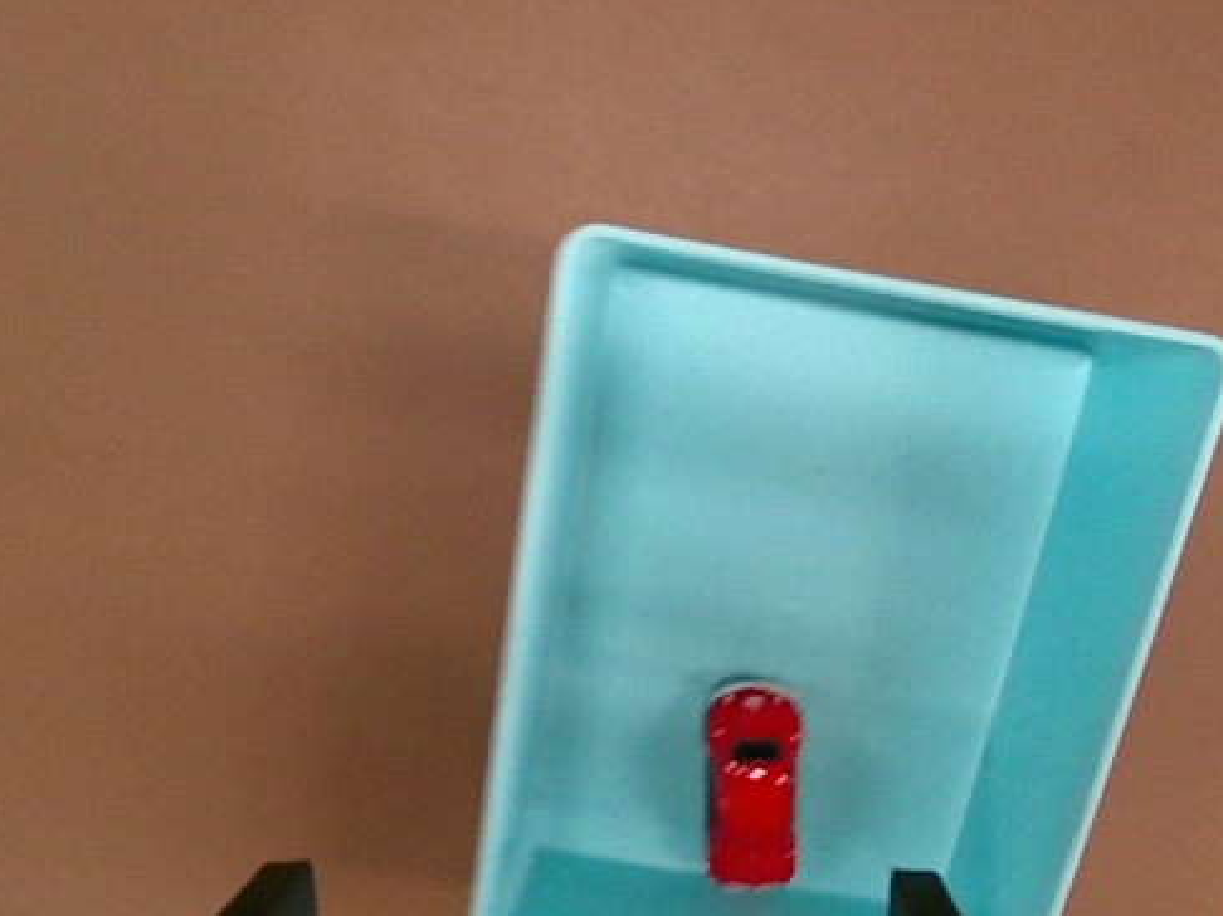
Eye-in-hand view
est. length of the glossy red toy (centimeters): 10.0
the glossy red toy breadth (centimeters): 3.9
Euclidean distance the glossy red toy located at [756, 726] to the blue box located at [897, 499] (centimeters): 12.4
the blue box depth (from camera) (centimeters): 44.8
